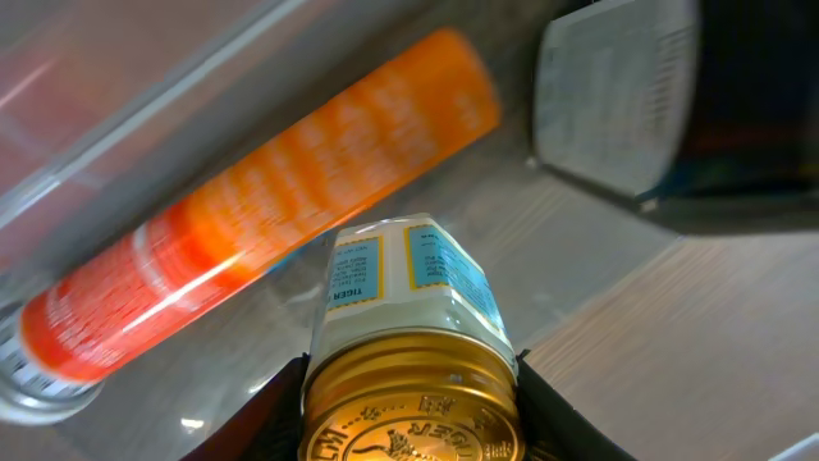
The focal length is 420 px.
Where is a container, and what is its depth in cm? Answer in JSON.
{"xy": [142, 95], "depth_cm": 11.4}
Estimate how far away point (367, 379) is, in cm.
6.8
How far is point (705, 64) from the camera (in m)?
0.063
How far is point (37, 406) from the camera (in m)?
0.105
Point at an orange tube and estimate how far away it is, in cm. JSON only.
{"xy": [257, 231], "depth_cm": 9.6}
